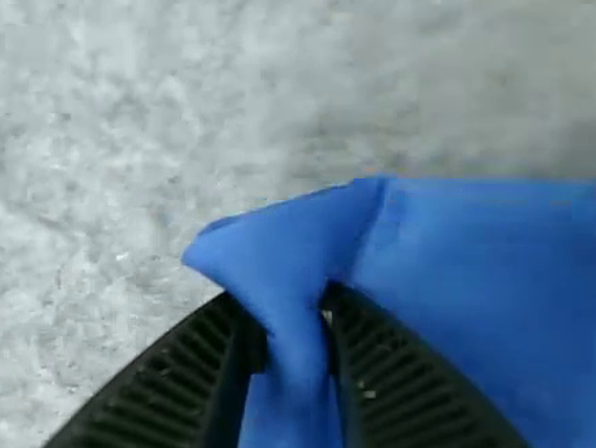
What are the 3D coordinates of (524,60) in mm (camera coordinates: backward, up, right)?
(-137, 37, 51)

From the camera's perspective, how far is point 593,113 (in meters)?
0.142

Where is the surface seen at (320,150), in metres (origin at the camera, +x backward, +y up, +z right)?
(-0.143, 0.017, 0.005)

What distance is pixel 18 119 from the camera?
0.451 ft

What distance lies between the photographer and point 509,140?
5.66 inches

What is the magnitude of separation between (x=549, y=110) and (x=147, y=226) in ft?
0.322

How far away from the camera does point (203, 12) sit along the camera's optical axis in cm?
13.0

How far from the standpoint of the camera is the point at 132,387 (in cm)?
9.4

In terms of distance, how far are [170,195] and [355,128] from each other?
1.81 inches

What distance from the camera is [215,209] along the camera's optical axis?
0.148m

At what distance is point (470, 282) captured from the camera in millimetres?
130

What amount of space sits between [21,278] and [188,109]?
0.193 feet

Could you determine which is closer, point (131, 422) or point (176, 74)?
point (131, 422)

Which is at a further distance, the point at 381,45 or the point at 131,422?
the point at 381,45

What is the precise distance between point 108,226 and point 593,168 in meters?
0.117

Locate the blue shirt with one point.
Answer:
[550, 323]

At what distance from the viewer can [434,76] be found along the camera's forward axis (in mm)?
137
